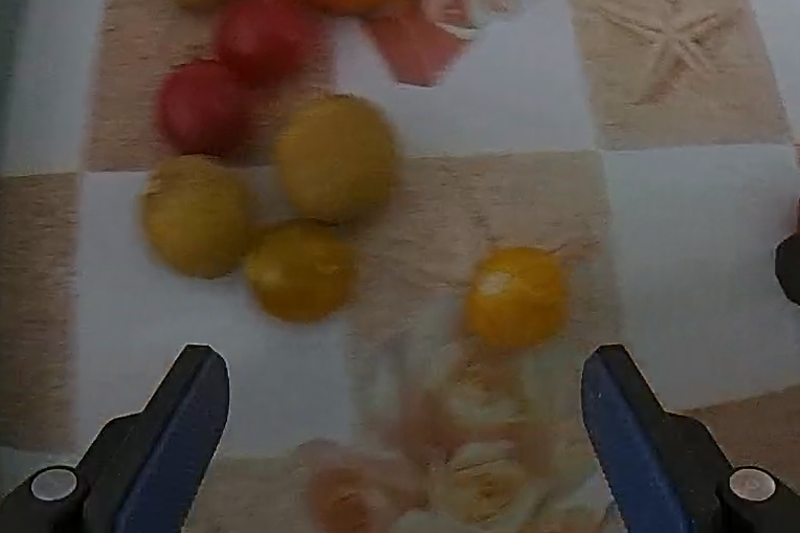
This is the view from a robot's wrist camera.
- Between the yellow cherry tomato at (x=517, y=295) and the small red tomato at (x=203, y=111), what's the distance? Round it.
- About 8 cm.
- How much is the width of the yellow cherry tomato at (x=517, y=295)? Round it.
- I'd put it at 2 cm.
